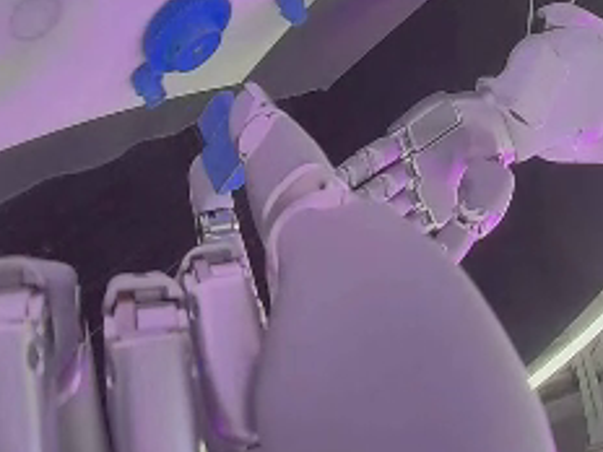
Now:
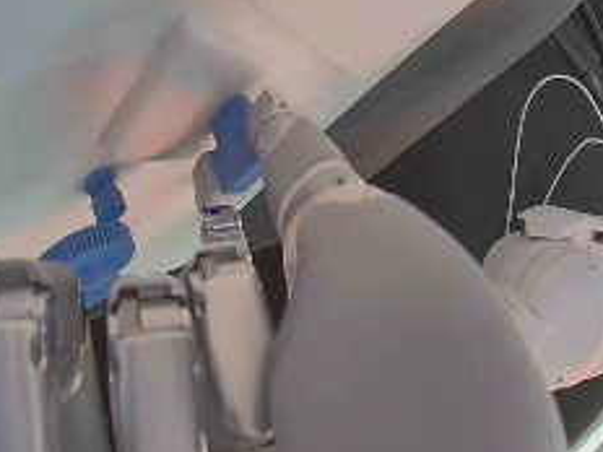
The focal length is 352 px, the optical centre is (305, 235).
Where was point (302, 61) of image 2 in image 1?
out of view
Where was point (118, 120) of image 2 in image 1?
out of view
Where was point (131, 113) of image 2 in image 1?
out of view
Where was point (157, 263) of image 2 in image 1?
[226, 65]
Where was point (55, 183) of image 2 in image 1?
out of view
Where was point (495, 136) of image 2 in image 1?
out of view
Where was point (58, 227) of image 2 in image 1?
out of view
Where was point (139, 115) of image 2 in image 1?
out of view
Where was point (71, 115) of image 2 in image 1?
out of view
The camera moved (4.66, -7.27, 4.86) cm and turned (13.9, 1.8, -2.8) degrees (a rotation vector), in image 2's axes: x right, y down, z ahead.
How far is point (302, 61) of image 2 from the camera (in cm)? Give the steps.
In image 1: out of view, so can't triangulate
Depth ≈ 14.8 cm
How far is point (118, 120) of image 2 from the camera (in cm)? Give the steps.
In image 1: out of view, so can't triangulate
Depth ≈ 10.8 cm
